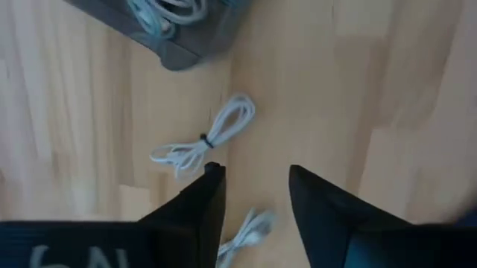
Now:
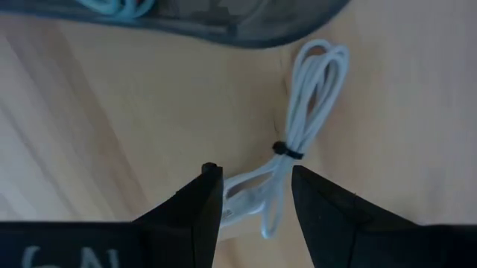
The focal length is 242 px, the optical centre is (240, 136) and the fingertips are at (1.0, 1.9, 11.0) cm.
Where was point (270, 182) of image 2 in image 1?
[191, 153]
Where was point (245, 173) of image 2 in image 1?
[182, 144]
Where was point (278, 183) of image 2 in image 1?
[195, 156]
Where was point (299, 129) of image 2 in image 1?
[215, 132]
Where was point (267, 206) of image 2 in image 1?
[183, 164]
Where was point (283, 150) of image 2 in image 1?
[204, 139]
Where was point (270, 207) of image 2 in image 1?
[183, 164]
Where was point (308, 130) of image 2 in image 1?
[220, 135]
